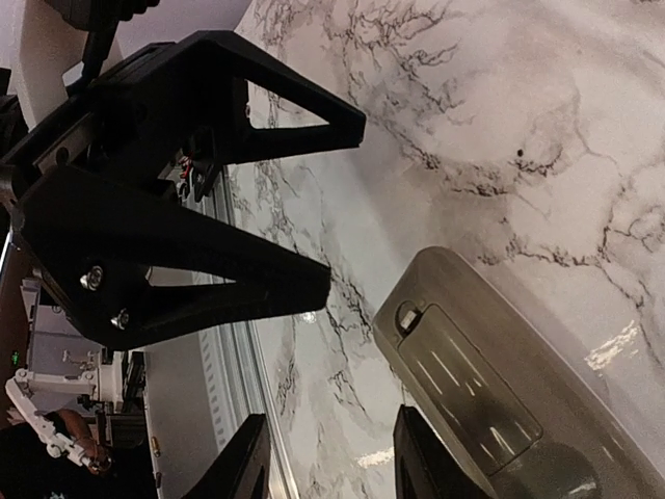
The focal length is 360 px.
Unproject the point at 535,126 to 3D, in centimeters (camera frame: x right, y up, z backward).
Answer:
(7.7, 4.4, -11.1)

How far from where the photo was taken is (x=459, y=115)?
14.0cm

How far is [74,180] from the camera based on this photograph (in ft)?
0.23

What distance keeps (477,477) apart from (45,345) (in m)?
3.65

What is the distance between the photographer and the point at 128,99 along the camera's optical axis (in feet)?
0.32

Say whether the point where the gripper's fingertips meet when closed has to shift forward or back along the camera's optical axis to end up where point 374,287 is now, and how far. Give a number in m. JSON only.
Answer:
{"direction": "forward", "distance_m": 0.074}

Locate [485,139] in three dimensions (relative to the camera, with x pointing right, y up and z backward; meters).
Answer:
(0.064, 0.042, -0.128)

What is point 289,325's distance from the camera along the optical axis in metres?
0.22

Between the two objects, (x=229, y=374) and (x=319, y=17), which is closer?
(x=319, y=17)

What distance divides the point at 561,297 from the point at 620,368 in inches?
1.22

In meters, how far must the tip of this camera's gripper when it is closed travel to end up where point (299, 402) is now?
0.12

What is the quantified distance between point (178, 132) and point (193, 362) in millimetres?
303

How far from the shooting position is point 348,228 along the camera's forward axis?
19.0 cm

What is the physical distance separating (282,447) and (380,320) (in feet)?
0.46

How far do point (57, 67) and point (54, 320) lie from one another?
11.679 ft

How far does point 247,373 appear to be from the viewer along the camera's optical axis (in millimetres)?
263

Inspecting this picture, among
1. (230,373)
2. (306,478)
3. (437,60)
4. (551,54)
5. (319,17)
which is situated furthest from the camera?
(230,373)

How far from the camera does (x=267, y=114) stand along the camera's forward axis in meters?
0.30

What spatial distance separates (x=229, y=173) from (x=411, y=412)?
0.32 m

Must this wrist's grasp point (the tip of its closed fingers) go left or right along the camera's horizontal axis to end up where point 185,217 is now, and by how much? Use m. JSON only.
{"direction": "left", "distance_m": 0.034}

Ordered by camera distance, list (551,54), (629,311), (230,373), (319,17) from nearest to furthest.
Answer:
(629,311) → (551,54) → (319,17) → (230,373)

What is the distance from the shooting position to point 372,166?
18.1cm

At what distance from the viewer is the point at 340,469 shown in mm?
165

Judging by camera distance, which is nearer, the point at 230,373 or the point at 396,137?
the point at 396,137

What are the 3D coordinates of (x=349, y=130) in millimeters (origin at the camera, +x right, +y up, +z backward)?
(11, 49, -146)

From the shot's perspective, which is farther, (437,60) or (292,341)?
(292,341)

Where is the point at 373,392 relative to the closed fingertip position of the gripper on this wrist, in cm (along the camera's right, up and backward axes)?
(2.1, -1.7, -6.4)
